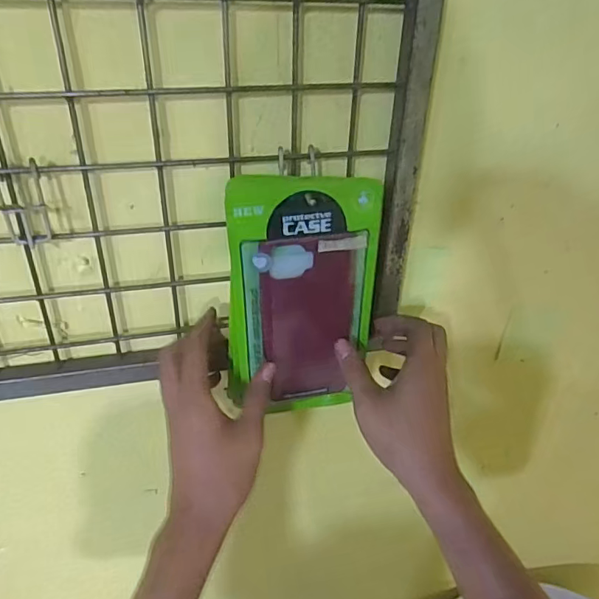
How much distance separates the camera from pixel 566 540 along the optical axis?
3.294 ft

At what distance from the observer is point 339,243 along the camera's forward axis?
35.8 cm

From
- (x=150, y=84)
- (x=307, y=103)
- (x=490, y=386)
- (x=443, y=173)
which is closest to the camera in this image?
(x=150, y=84)

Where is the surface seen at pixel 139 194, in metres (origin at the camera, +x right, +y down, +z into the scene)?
(-0.122, -0.080, 0.371)

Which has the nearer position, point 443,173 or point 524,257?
point 443,173

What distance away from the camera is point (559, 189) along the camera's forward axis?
461 mm

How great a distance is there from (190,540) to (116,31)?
0.33m

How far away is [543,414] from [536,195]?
0.32 m

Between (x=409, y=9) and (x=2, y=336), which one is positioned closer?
(x=409, y=9)

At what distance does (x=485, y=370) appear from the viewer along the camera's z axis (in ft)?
1.87

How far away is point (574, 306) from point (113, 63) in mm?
521

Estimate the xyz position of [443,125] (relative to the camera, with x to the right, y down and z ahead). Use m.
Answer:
(0.119, -0.144, 0.402)

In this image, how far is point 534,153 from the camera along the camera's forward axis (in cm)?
43.7

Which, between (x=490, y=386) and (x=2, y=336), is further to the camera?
(x=490, y=386)

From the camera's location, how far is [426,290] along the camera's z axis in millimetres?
485

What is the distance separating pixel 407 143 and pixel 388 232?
0.239ft

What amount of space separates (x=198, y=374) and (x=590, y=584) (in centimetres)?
107.4

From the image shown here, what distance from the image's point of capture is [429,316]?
0.50 meters

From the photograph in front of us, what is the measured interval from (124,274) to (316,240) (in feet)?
0.55

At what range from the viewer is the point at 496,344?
54.8 centimetres

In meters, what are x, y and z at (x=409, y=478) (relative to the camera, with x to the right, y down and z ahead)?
(0.075, 0.123, 0.334)

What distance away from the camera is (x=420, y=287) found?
0.48 meters

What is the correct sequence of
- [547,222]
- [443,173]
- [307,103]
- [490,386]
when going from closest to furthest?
1. [307,103]
2. [443,173]
3. [547,222]
4. [490,386]
